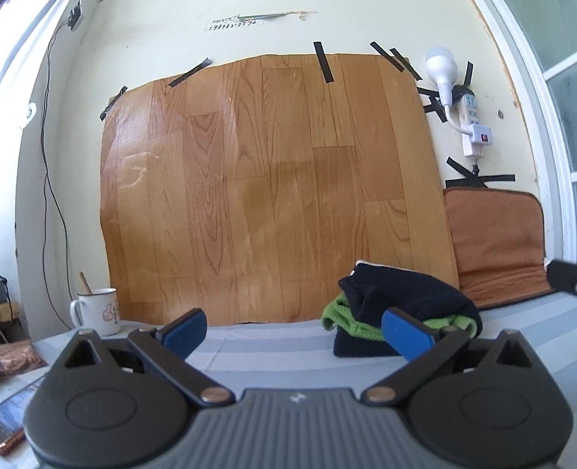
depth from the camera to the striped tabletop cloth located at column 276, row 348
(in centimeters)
37.3cm.

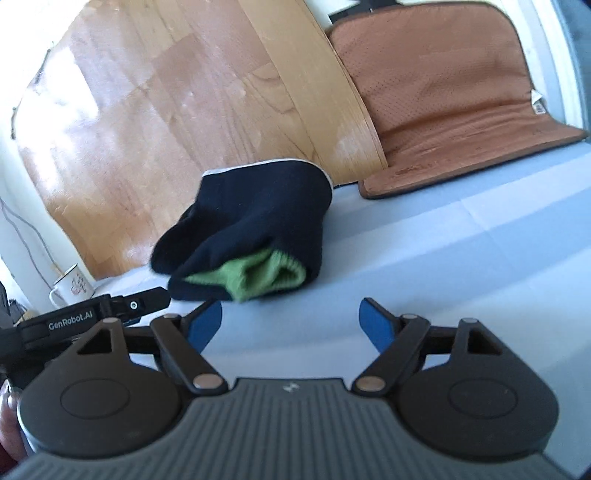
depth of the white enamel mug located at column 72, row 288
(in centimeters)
50.1cm.

